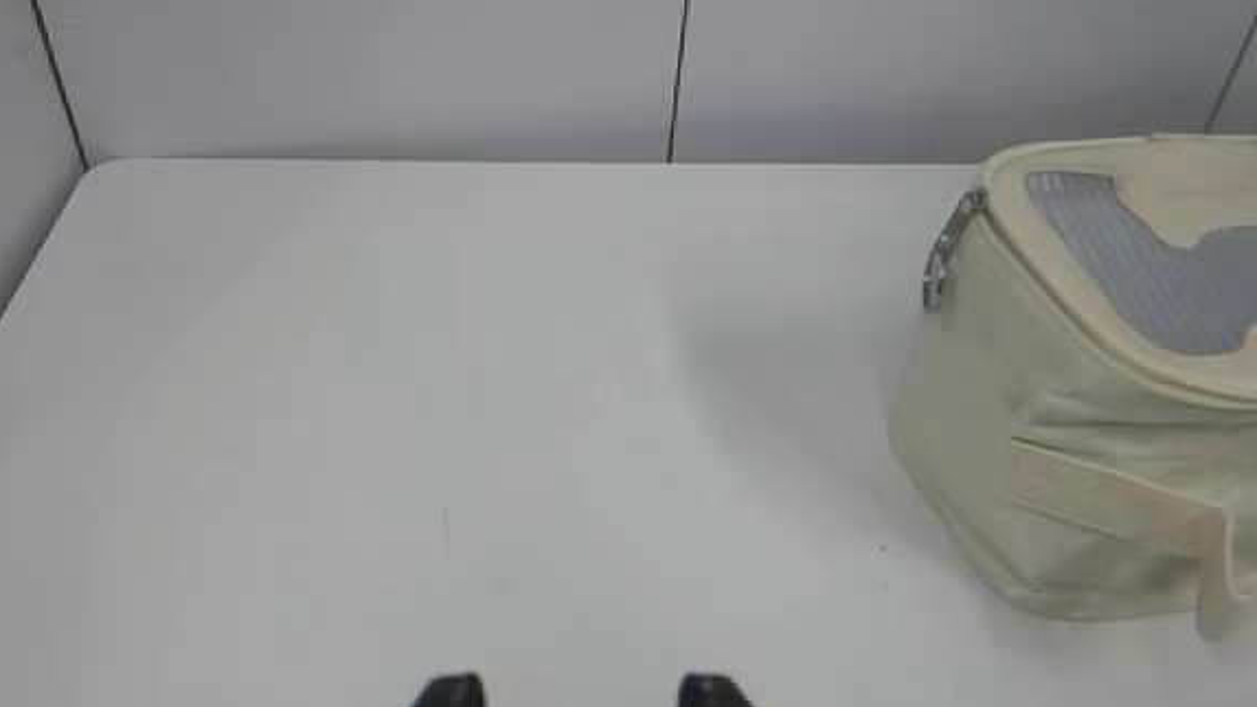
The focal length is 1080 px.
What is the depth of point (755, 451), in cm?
52.3
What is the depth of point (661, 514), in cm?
49.1
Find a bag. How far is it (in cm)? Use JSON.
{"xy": [1047, 438], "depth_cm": 40.6}
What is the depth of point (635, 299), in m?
0.61
